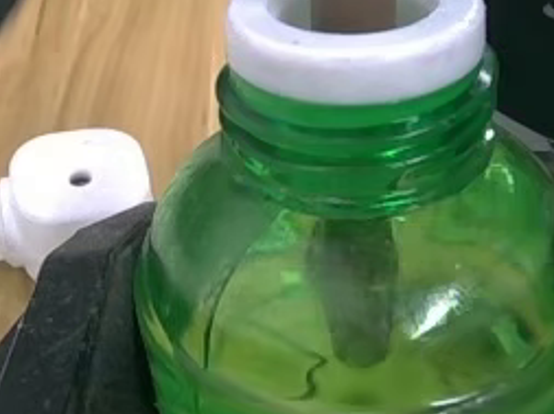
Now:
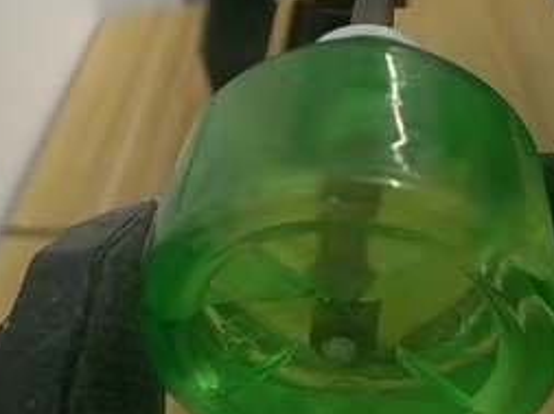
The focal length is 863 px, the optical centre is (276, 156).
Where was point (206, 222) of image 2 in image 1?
moved
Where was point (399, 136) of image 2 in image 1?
moved
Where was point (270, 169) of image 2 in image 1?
moved
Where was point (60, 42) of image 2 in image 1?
out of view
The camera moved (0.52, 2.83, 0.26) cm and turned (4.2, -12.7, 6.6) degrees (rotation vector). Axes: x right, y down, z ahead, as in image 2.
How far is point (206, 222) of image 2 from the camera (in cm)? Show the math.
Match in image 1: it moved, so can't triangulate
Depth ≈ 8.0 cm
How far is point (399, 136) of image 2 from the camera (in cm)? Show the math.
Match in image 1: it moved, so can't triangulate
Depth ≈ 8.3 cm
